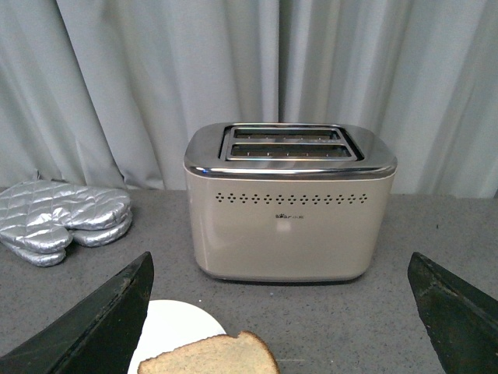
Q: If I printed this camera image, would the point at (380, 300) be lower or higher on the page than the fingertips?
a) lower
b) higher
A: a) lower
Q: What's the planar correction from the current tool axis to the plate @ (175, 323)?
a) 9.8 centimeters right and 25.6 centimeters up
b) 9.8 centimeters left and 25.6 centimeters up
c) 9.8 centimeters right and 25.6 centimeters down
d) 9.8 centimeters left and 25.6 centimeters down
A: d) 9.8 centimeters left and 25.6 centimeters down
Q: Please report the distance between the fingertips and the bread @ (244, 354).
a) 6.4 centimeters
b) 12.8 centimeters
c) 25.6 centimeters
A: c) 25.6 centimeters
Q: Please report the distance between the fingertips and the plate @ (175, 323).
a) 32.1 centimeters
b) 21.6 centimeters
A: a) 32.1 centimeters
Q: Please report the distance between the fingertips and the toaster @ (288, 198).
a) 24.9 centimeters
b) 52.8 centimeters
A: a) 24.9 centimeters
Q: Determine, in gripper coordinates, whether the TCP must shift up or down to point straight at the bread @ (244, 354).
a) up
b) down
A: b) down
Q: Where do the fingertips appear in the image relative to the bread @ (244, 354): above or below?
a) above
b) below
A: a) above
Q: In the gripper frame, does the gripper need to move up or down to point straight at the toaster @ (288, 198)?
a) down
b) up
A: a) down
